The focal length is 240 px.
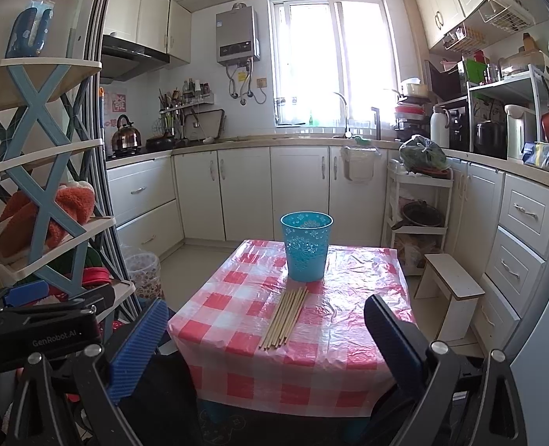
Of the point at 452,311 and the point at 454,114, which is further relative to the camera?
the point at 454,114

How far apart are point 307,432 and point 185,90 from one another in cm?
246.0

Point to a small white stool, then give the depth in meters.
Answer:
[452, 283], 0.779 meters

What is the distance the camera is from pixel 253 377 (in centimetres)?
38.5

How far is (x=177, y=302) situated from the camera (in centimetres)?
120.0

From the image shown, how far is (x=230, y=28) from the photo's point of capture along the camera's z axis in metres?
1.53

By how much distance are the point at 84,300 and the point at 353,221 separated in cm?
152.7

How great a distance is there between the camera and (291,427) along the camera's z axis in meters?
0.54

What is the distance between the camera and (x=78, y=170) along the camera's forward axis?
16.14 inches

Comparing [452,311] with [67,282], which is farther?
[452,311]

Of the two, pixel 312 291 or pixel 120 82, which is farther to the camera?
pixel 120 82

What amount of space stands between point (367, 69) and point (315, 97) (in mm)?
557

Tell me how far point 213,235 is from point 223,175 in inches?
18.72

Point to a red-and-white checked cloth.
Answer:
[345, 345]

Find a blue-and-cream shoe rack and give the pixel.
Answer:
[43,204]

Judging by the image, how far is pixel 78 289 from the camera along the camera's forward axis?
315 millimetres

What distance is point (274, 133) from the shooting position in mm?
1952

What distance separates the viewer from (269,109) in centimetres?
189.3

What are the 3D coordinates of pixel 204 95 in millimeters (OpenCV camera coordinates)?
(-608, -1138, 1859)

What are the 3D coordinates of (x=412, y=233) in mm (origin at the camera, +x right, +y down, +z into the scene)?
(803, 57, 1236)

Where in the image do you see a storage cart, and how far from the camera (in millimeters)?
[418,230], 1169 millimeters

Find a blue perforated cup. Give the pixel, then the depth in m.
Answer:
(306, 246), 0.572 m
